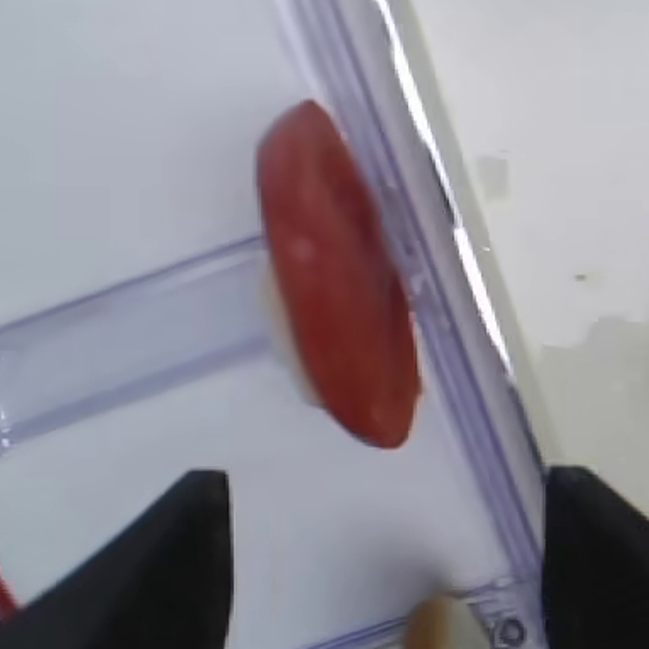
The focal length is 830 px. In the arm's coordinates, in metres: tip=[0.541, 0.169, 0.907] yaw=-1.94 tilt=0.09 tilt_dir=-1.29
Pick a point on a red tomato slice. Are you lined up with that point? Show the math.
Red tomato slice: at (338, 278)
Spot straight below the gripper: (362, 368)
Offset right in the image: about -0.006 m
Offset up in the image: about 0.020 m
Image right, in the arm's axes = (cos(yaw), sin(yaw)) = (cos(-1.94), sin(-1.94)) = (-0.361, -0.933)
Image up, in the arm's axes = (-sin(yaw), cos(yaw)) = (0.933, -0.361)
Move = offset right * image right + offset up * image up = -0.006 * (-0.361, -0.933) + 0.020 * (0.933, -0.361) = (0.021, -0.002) m
New position = tip + move = (0.541, 0.169) + (0.021, -0.002) = (0.562, 0.167) m
Distance to move = sqrt(0.021^2 + (-0.002)^2) = 0.021 m
Lined up (within 0.02 m)? 0.021 >= 0.02, so no
